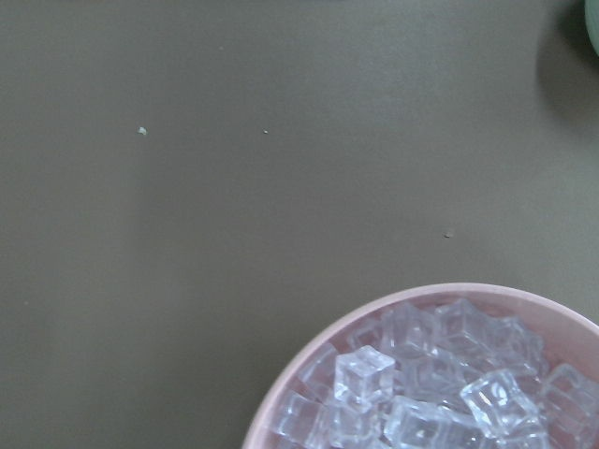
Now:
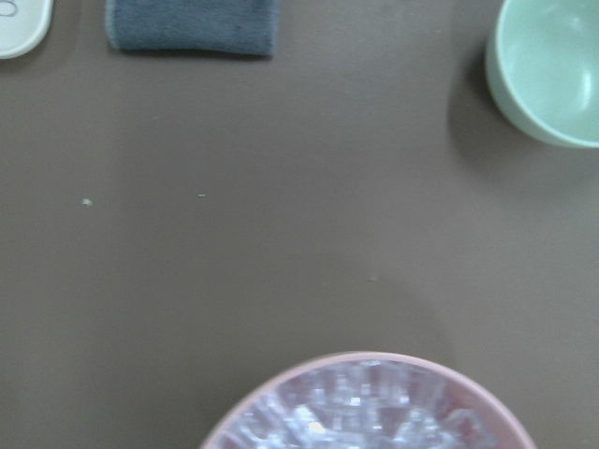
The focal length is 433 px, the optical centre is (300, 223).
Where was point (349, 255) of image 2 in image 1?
[423, 207]
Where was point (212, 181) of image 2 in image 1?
[278, 118]
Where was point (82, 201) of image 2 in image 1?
[139, 130]
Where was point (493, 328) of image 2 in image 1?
[583, 299]
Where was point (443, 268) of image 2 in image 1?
[527, 228]
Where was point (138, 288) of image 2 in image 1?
[190, 227]
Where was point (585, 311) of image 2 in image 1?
out of view
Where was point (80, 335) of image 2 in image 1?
[124, 273]
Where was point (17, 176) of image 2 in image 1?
[72, 99]
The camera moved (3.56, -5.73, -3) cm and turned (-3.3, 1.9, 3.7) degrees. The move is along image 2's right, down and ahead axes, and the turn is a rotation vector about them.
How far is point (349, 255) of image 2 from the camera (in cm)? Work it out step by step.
In image 1: (423, 207)
Lens distortion: small
With the camera's turn undone = (423, 207) rotated by (3.3, -1.9, -3.7) degrees = (406, 175)
Shift in y = 175 − 255 = -80 px
Pixels from centre = 175 − 223 = -48 px
Depth = (focal length × move down − pixels from centre × move ahead) ÷ shift = (433 × (-5.73) − (-48) × (-3)) ÷ (-80) = (-2481.09 − 144) ÷ (-80) = -2625.09 ÷ (-80) = 32.8 cm
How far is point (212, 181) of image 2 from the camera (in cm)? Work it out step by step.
In image 1: (278, 118)
Lens distortion: small
With the camera's turn undone = (278, 118) rotated by (3.3, -1.9, -3.7) degrees = (255, 93)
Shift in y = 93 − 181 = -88 px
Pixels from centre = 93 − 223 = -130 px
Depth = (focal length × move down − pixels from centre × move ahead) ÷ shift = (433 × (-5.73) − (-130) × (-3)) ÷ (-88) = (-2481.09 − 390) ÷ (-88) = -2871.09 ÷ (-88) = 32.6 cm
